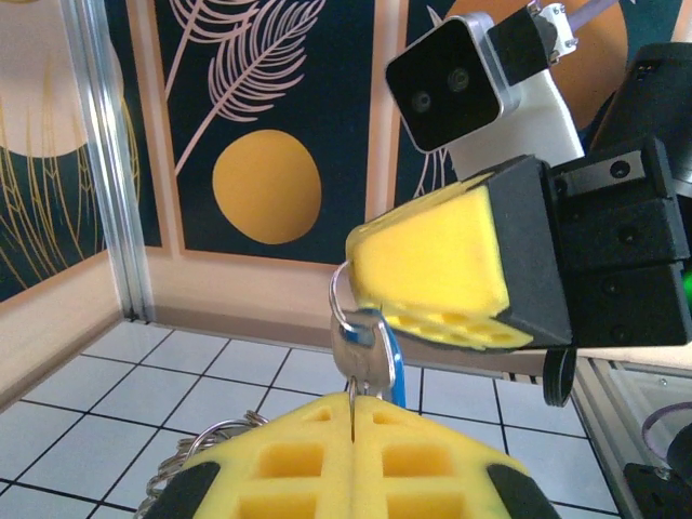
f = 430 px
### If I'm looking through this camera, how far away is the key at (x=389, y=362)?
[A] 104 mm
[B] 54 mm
A

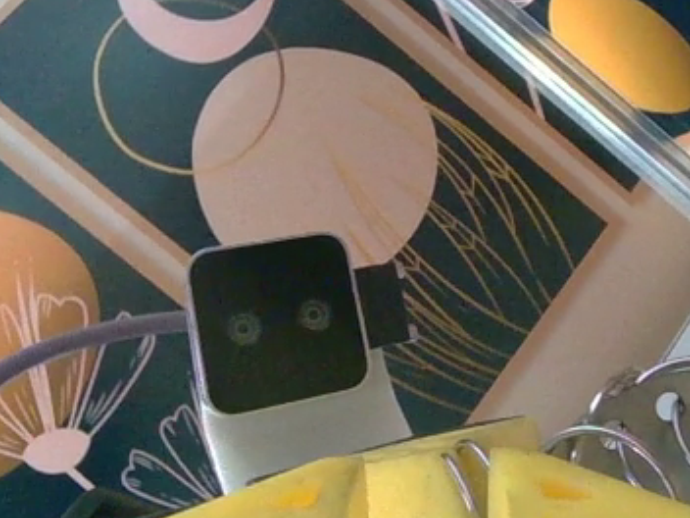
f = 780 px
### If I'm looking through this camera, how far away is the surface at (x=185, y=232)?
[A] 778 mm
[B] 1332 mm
A

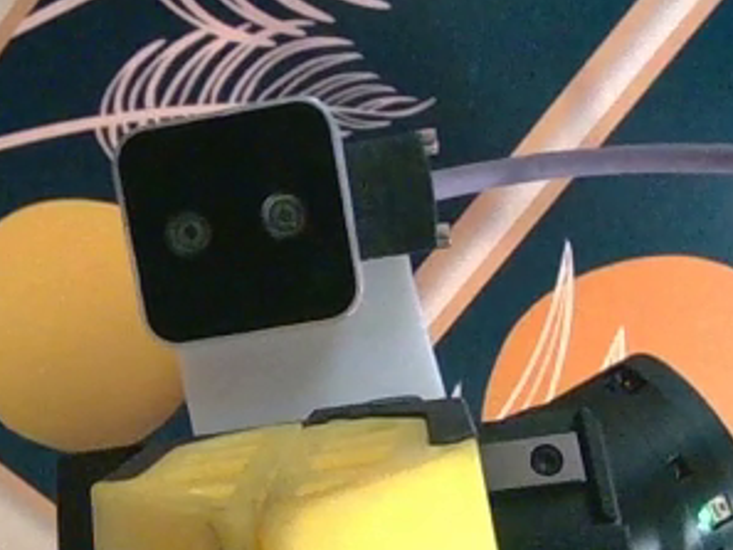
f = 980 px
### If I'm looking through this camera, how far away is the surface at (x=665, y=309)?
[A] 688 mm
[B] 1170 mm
A

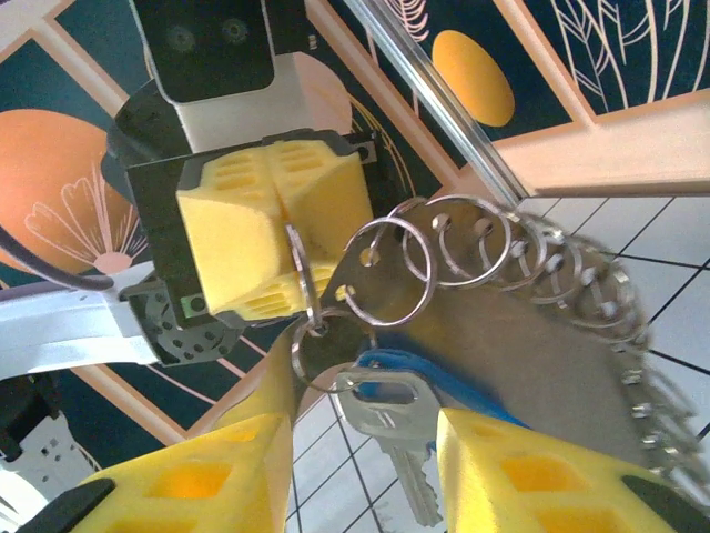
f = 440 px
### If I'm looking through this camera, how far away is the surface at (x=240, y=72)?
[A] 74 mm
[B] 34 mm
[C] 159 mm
C

